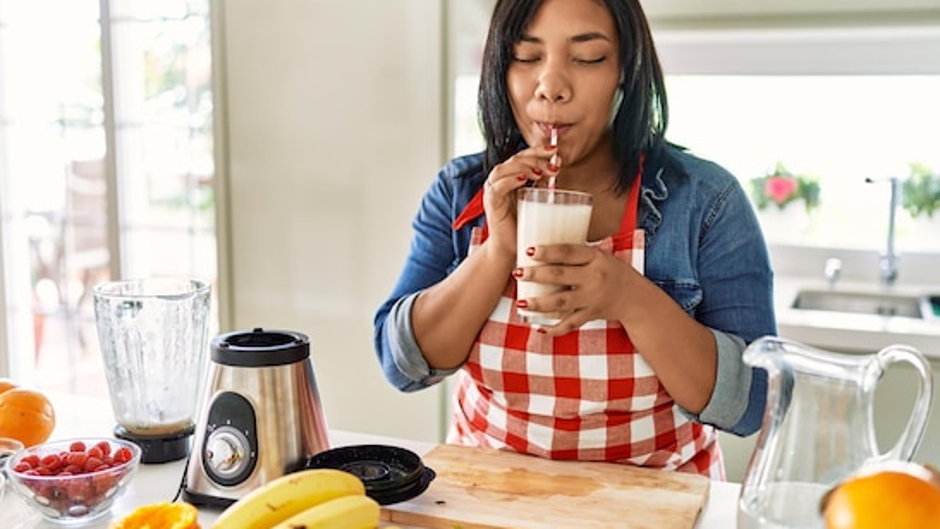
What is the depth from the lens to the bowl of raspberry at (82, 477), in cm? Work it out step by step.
Opposite edges: (6, 473), (141, 456)
Physical span across the line of sight ≈ 15.6 cm
Span in pixels = sqrt((141 - 6)^2 + (473 - 456)^2) = 136 px
Focal length ≈ 930 px
Depth = focal length * physical span / span in pixels = 930 * 15.6 / 136 = 106.7 cm
